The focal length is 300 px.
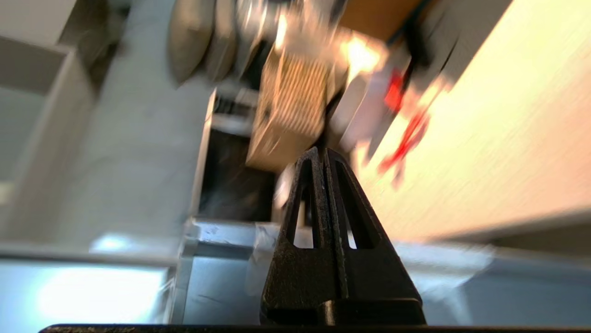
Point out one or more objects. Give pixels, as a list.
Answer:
- thin red strip [406,138]

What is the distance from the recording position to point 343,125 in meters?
0.672

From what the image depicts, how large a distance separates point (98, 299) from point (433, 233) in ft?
2.052

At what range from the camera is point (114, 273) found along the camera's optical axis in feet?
2.006

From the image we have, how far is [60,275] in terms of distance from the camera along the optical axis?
0.576 meters

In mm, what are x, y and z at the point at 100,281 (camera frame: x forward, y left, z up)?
(597, 393, -225)

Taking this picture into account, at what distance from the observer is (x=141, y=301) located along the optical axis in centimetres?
61.1

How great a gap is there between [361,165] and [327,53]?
41.3cm

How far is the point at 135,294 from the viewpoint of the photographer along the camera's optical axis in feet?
2.006

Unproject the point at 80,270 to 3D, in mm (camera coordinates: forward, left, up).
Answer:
(592, 430, -200)

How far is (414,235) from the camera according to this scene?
0.456 meters

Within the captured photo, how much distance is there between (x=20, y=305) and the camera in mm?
539

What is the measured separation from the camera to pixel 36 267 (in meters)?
0.568
